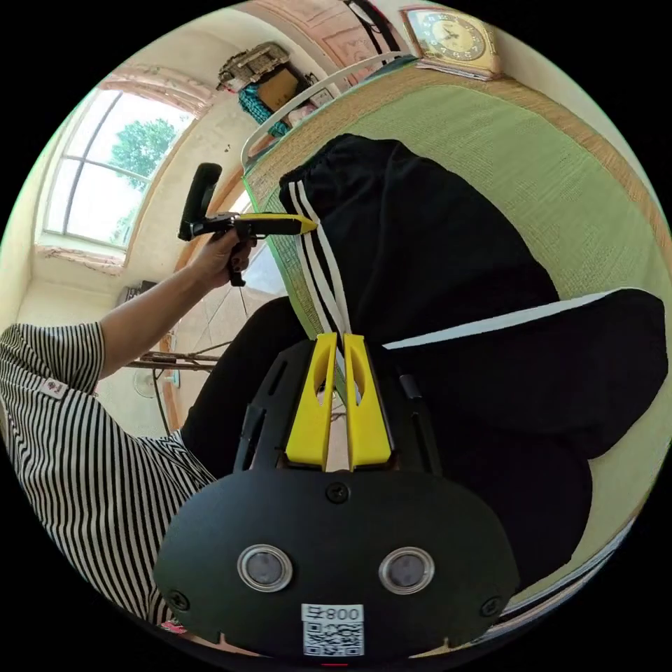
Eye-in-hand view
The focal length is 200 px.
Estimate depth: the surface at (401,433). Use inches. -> 2.6 inches
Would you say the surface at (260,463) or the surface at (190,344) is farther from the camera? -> the surface at (190,344)
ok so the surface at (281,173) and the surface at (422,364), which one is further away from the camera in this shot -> the surface at (281,173)
